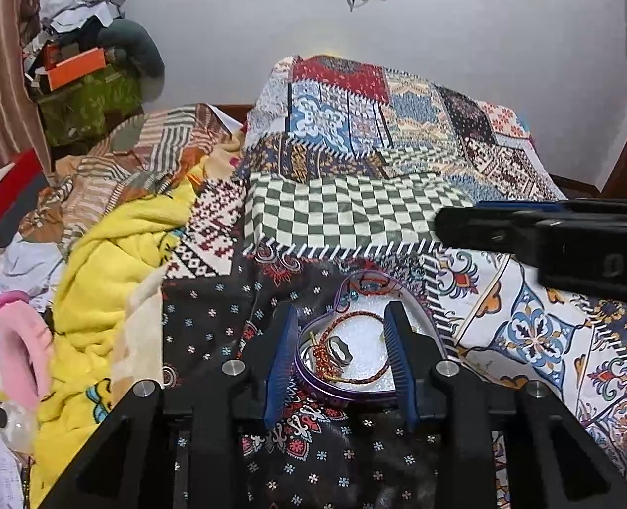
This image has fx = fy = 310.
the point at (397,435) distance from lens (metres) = 0.17
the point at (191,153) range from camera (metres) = 0.78
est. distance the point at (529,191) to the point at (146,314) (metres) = 0.70
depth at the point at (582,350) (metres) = 0.21
